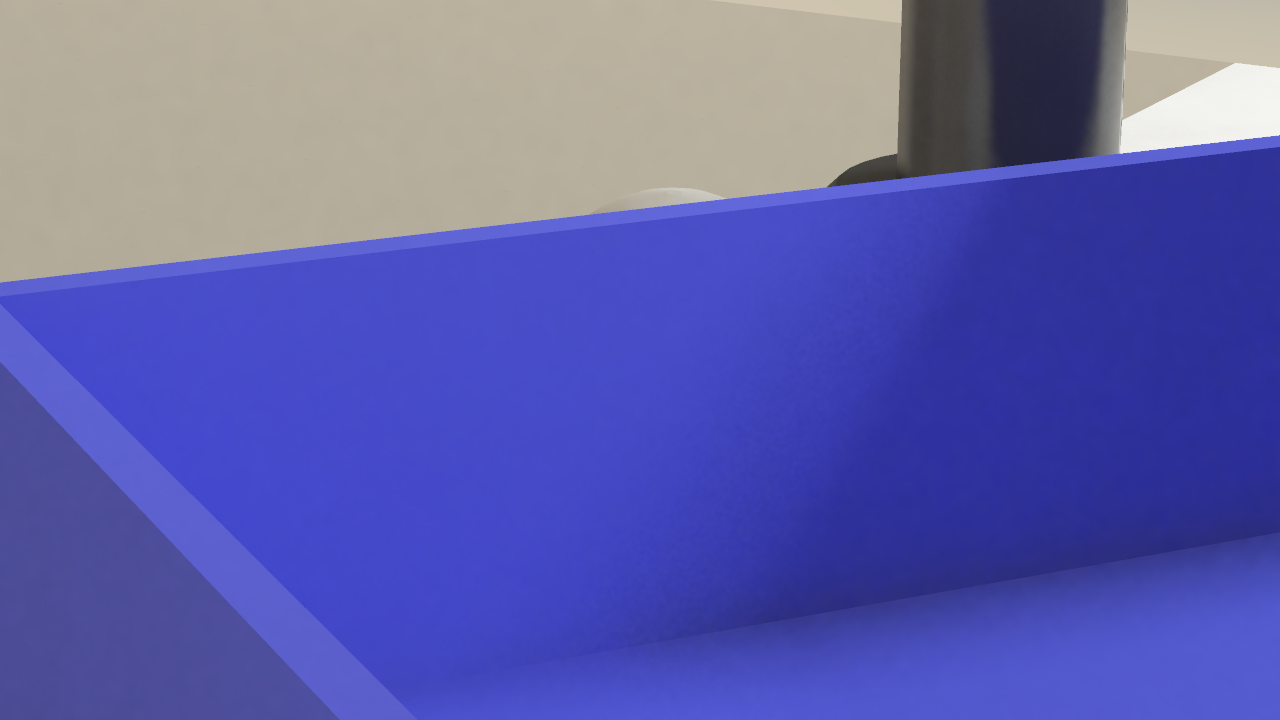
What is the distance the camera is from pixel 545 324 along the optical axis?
0.509 m

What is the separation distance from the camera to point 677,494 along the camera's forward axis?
0.528m

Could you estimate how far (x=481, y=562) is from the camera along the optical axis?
516 millimetres

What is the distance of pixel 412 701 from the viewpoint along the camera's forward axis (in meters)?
0.511

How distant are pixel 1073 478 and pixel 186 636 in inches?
8.98

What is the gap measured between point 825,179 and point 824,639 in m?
3.984

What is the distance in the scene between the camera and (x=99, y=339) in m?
0.477

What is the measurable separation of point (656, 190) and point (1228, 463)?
11.7 cm

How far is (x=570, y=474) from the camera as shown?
0.518 metres

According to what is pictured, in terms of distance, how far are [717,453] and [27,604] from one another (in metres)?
0.131

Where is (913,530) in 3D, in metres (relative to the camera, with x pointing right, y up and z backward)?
(0.046, -0.029, -0.551)

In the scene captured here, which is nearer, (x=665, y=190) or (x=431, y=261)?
(x=431, y=261)

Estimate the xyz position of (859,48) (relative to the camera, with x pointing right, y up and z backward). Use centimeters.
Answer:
(36.1, 51.2, -533.5)

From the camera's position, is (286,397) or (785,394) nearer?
(286,397)

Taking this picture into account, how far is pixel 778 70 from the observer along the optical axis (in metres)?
5.170

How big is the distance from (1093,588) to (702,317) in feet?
0.297

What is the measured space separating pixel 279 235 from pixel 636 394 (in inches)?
146.29

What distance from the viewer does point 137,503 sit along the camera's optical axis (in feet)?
1.268

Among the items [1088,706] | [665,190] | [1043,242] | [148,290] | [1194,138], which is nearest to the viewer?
[148,290]

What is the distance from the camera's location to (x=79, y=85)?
503.2 cm

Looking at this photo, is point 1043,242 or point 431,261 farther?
point 1043,242

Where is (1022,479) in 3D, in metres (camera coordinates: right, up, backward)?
(0.066, -0.021, -0.558)

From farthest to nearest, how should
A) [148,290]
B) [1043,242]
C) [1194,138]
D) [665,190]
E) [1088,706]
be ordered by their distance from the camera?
[1194,138], [665,190], [1043,242], [1088,706], [148,290]
